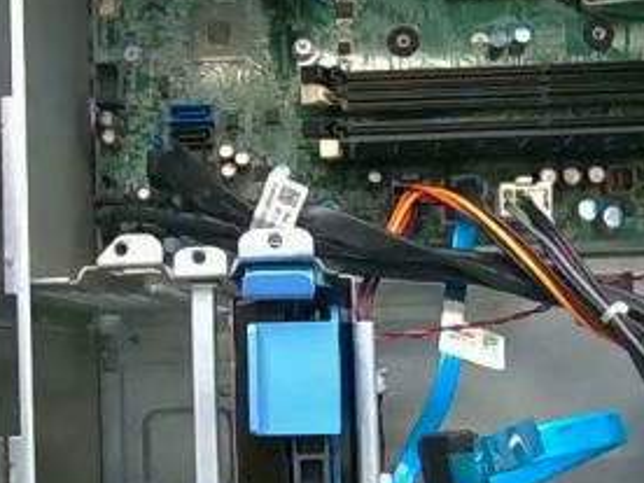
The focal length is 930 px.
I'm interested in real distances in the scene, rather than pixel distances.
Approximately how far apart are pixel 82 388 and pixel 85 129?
0.097 meters

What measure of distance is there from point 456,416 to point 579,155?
111 mm

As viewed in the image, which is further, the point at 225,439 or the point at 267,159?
the point at 267,159

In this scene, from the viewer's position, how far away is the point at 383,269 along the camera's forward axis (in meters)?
0.298

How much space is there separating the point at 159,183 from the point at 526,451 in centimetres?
15.8

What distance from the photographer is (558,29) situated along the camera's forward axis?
1.204ft

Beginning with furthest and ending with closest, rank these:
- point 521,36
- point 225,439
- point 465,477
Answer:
point 521,36 > point 465,477 > point 225,439

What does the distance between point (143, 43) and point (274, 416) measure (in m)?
0.203

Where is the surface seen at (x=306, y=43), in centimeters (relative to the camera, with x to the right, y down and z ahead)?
(-0.6, -7.6, 36.6)

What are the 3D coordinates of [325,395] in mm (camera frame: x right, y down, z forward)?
(1, 36, 212)

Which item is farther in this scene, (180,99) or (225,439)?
(180,99)

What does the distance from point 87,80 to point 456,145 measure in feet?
0.461

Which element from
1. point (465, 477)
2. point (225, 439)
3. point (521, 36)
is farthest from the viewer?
point (521, 36)

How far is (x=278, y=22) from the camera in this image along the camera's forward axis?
1.207 ft

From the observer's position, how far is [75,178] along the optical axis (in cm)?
33.0

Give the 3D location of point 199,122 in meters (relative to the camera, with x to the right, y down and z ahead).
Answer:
(-0.047, -0.044, 0.356)

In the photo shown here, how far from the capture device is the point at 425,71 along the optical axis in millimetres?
356

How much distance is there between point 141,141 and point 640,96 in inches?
7.47

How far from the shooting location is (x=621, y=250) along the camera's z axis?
36.3 centimetres

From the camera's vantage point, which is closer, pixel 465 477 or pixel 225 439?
pixel 225 439

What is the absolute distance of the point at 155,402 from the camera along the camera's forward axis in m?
0.365

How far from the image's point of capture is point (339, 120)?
1.176 ft

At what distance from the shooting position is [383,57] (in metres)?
0.366
